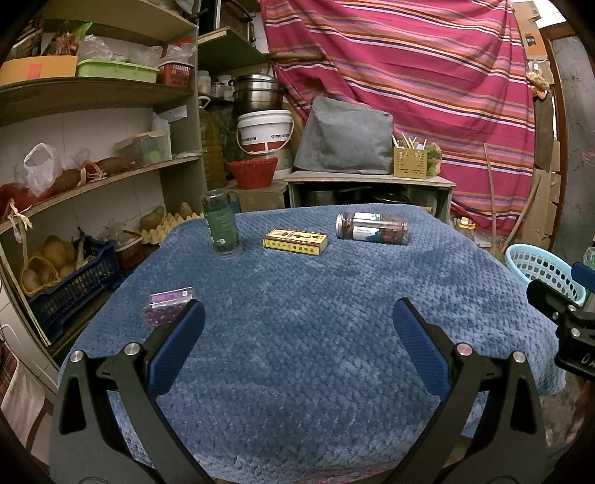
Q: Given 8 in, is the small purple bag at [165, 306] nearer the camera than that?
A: nope
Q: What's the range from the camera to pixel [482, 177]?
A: Roughly 1.130 m.
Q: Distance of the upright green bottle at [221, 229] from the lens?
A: Its depth is about 0.412 m.
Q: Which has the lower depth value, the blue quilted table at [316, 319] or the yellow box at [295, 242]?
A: It looks like the blue quilted table is nearer.
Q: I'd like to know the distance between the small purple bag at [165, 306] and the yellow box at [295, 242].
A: roughly 0.260 m
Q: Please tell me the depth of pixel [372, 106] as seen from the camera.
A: The depth is 1.119 m.
